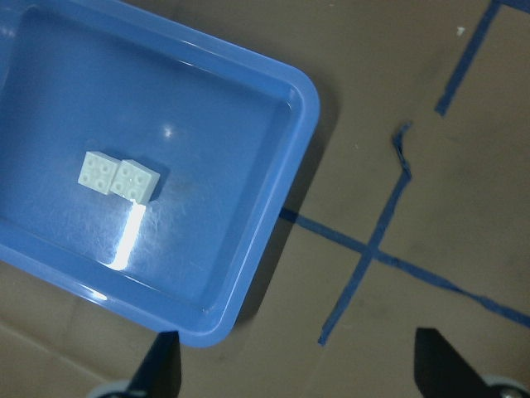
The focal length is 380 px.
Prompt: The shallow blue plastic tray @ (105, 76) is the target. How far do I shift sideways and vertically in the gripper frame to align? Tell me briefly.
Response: You'd move 168mm to the left and 156mm up.

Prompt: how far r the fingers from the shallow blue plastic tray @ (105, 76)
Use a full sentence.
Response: The separation between the fingertips and the shallow blue plastic tray @ (105, 76) measures 320mm.

